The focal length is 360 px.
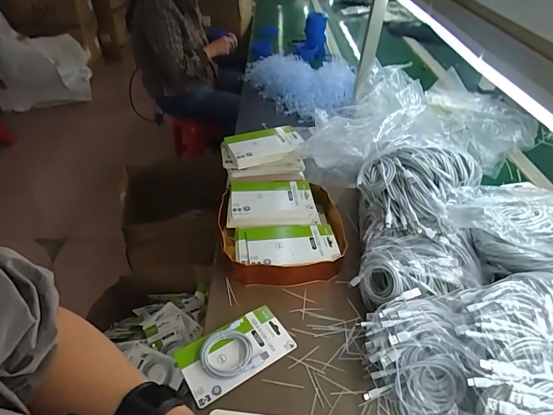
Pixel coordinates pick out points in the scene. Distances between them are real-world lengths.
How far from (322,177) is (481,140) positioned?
582 millimetres

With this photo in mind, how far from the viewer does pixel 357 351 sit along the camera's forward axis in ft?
2.013

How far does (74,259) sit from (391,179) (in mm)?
1808

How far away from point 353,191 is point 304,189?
15.7 cm

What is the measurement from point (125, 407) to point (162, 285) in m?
0.924

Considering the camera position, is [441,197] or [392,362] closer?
[392,362]

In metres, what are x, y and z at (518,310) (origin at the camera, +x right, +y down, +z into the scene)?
(0.351, 0.150, 0.519)

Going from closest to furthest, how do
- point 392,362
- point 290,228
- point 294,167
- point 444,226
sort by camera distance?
point 392,362 < point 444,226 < point 290,228 < point 294,167

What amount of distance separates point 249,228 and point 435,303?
1.241 feet

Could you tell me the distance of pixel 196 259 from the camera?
4.357ft

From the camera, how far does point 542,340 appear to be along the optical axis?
1.581 feet

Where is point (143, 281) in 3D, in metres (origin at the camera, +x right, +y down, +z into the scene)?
(-0.419, 0.235, 1.130)

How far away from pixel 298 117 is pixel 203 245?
0.579 meters

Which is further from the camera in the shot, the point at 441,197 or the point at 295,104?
the point at 295,104

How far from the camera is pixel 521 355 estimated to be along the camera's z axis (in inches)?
18.77

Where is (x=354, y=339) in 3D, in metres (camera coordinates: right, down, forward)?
(0.137, 0.233, 0.628)

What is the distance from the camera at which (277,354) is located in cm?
59.4

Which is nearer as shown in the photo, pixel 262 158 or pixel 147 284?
pixel 262 158

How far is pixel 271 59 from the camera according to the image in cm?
146.7

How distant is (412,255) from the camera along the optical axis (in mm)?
650

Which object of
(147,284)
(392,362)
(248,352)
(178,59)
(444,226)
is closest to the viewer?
(392,362)

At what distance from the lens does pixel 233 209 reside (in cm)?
78.0

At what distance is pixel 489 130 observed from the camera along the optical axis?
1144 millimetres
